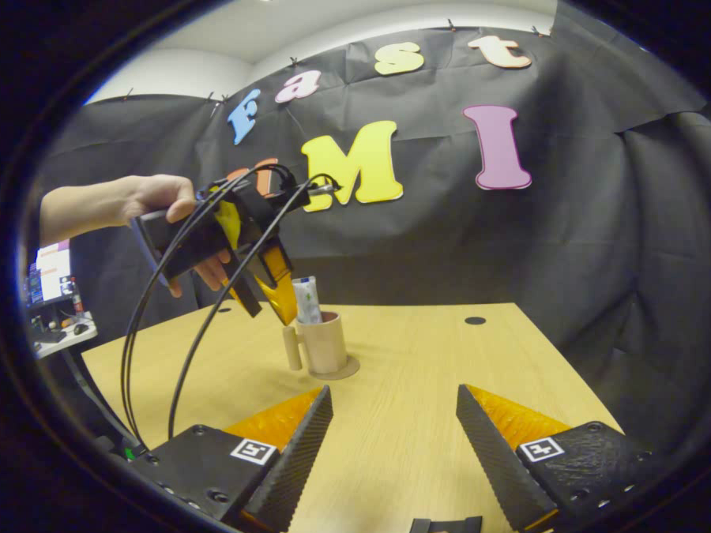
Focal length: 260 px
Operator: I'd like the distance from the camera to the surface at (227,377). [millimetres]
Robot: 381
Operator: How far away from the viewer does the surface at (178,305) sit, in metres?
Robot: 1.075
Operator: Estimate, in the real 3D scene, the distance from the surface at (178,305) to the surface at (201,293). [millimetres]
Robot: 159
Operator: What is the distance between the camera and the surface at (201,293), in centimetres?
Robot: 115.2
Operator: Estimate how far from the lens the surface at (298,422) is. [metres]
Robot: 0.099
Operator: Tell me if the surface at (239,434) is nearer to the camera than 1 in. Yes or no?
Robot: No
